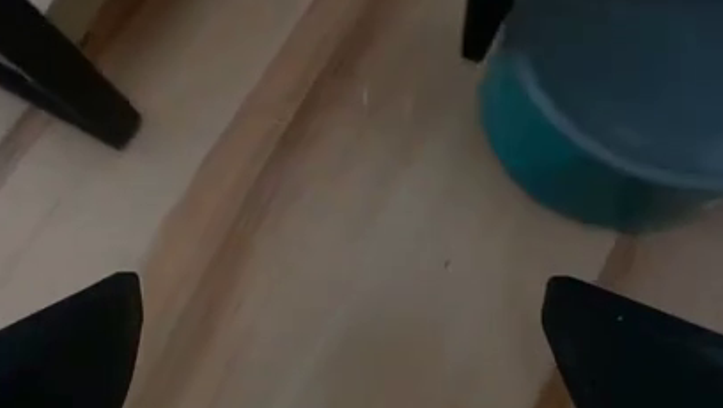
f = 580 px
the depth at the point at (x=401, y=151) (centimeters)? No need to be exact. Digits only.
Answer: 14
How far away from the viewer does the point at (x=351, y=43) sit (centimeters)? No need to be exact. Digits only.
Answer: 15
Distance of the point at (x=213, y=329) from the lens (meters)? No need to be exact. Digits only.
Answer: 0.13
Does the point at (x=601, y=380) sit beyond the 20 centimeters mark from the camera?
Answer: no
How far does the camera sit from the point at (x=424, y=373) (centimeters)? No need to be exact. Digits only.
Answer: 12
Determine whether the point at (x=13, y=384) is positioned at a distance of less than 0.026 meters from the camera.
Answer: no
